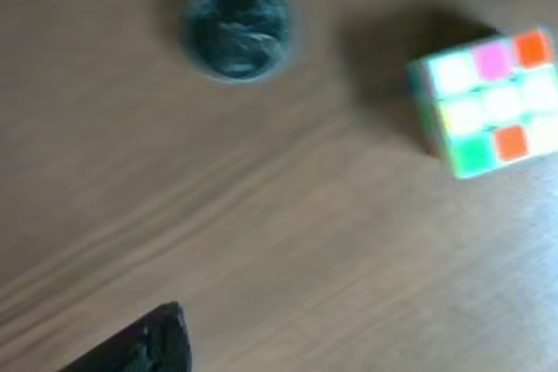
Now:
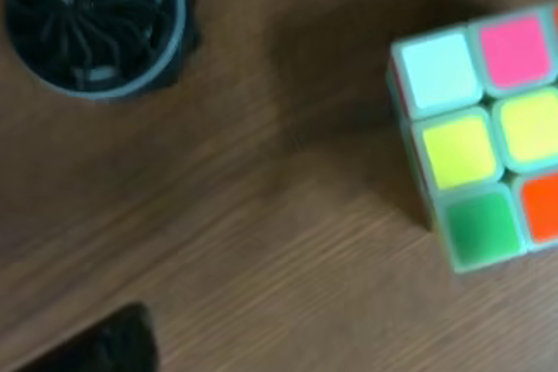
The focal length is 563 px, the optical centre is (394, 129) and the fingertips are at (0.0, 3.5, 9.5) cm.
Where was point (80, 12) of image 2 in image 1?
[231, 32]
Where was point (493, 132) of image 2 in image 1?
[481, 105]
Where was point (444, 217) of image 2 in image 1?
[455, 149]
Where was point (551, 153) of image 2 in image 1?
[511, 116]
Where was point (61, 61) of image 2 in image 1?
[220, 61]
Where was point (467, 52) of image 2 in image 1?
[467, 63]
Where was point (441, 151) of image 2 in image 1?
[454, 116]
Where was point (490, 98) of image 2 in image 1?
[479, 88]
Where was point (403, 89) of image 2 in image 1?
[429, 82]
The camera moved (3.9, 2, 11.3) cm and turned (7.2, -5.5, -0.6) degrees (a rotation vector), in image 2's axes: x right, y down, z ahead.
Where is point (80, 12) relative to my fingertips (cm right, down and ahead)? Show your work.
Match in image 1: (231, 32)
Lens distortion: small
With the camera's turn undone = (231, 32) rotated by (-7.2, 5.5, 0.6) degrees = (291, 104)
Disparity in x = 291 − 80 = 211 px
Pixels from centre = 291 − 394 = -103 px
Depth = (focal length × move right − pixels from centre × move ahead) ÷ disparity = (563 × 3.9 − (-103) × 11.3) ÷ 211 = (2195.7 − (-1163.9)) ÷ 211 = 3359.6 ÷ 211 = 15.9 cm
Right of the camera = (x − centre x) × depth ÷ focal length = (80 − 394) × 15.9 ÷ 563 = -8.9 cm
Down from the camera = (y − centre y) × depth ÷ focal length = (12 − 129) × 15.9 ÷ 563 = -3.3 cm
From the fingertips = (right, down, depth) − fingertips = (-8.9, -3.3, 15.9) − (0.0, 3.5, 9.5) = (-8.9, -6.8, 6.4) cm
Is that point where the fingertips would close? no
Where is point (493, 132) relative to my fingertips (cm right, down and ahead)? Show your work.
Match in image 1: (481, 105)
Lens distortion: small
With the camera's turn undone = (481, 105) rotated by (-7.2, 5.5, 0.6) degrees = (538, 177)
Disparity in x = 538 − 493 = 45 px
Pixels from centre = 538 − 394 = 144 px
Depth = (focal length × move right − pixels from centre × move ahead) ÷ disparity = (563 × 3.9 − 144 × 11.3) ÷ 45 = (2195.7 − 1627.2) ÷ 45 = 568.5 ÷ 45 = 12.6 cm
Right of the camera = (x − centre x) × depth ÷ focal length = (493 − 394) × 12.6 ÷ 563 = 2.2 cm
Down from the camera = (y − centre y) × depth ÷ focal length = (132 − 129) × 12.6 ÷ 563 = 0.1 cm
From the fingertips = (right, down, depth) − fingertips = (2.2, 0.1, 12.6) − (0.0, 3.5, 9.5) = (2.2, -3.4, 3.1) cm
Is that point where the fingertips would close? no
